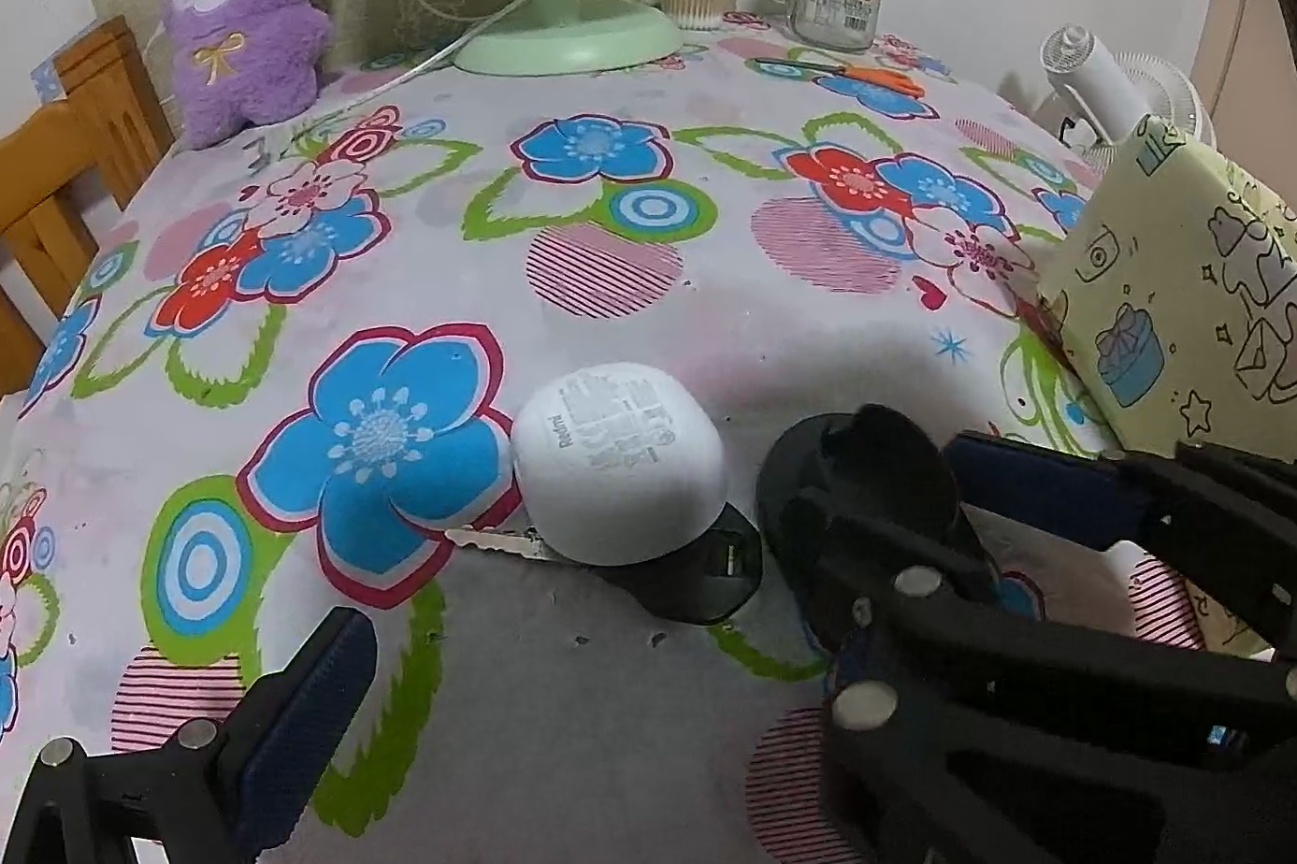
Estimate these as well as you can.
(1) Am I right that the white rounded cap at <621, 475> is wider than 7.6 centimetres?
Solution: No
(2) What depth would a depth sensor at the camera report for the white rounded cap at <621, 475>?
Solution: Approximately 11.5 centimetres
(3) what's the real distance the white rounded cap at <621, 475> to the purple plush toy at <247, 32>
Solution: Approximately 41.6 centimetres
